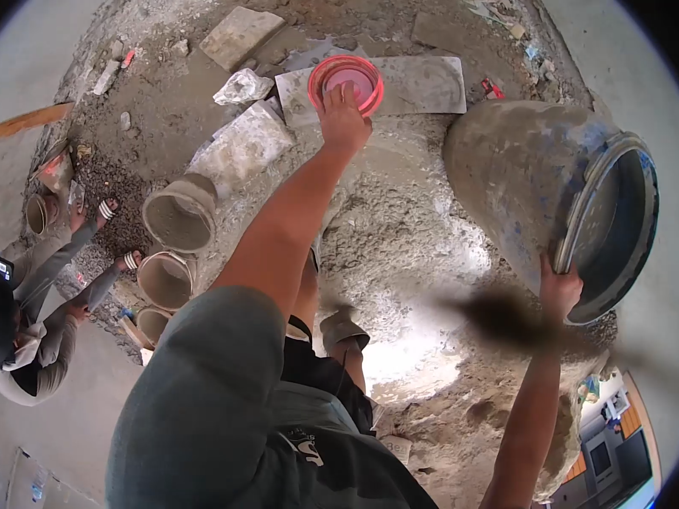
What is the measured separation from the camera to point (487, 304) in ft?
4.409

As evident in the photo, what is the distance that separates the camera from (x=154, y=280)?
3.287 ft

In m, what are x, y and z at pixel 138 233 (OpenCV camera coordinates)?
(-1.118, -0.141, 1.143)

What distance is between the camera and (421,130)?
82.9cm

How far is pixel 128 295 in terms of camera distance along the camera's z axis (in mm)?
1348

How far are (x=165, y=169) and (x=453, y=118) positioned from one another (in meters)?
1.218

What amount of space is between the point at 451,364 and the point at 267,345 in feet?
6.235

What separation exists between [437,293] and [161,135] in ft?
5.180

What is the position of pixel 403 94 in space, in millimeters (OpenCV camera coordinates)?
(207, -503, 693)

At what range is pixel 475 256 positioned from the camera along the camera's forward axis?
3.871 ft

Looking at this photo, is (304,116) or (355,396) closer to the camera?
(355,396)

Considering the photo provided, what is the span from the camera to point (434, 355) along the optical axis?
5.312ft

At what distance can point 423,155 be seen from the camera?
90.5cm

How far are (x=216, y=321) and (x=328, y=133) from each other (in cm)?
37.9

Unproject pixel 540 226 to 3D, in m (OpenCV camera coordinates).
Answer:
(0.363, -0.059, 0.368)

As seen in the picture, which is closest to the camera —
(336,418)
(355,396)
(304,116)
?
(336,418)

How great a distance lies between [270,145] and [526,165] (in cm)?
74.3

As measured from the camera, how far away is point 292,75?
685mm

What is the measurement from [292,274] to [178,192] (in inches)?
25.98

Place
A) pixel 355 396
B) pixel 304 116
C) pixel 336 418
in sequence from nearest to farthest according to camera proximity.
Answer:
pixel 336 418 < pixel 355 396 < pixel 304 116

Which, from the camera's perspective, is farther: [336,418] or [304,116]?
[304,116]

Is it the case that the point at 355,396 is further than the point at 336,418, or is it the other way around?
the point at 355,396

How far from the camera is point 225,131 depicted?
75.5cm
